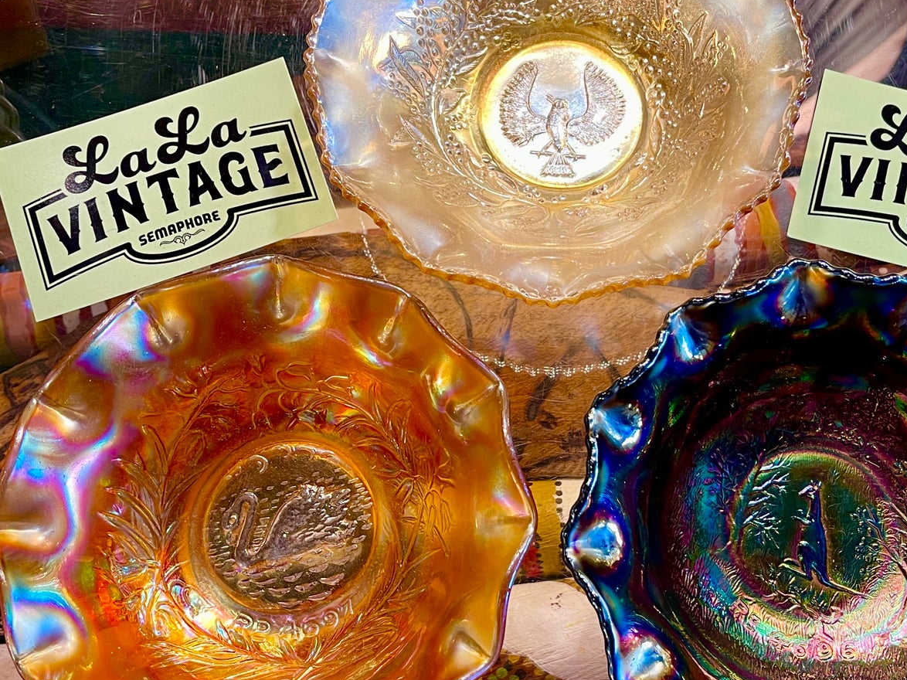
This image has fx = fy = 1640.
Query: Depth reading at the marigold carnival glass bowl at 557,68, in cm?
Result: 78.3 cm
